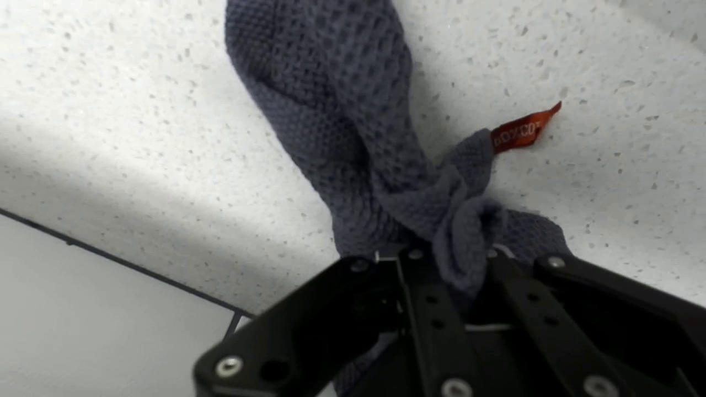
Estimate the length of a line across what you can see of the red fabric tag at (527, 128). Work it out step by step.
True size ≈ 1.2 cm
Endpoints: (523, 117), (533, 142)
Size in pixels = sqrt((533 - 523)^2 + (142 - 117)^2) = 27 px
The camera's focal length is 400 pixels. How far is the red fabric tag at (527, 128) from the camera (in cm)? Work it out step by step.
Depth = focal length * true size / size in pixels = 400 * 1.2 / 27 = 17.8 cm
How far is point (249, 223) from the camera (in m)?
0.235
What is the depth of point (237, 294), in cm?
27.7
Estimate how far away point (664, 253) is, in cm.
20.4
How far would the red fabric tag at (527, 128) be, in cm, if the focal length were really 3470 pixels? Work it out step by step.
Depth = focal length * true size / size in pixels = 3470 * 1.2 / 27 = 154.2 cm
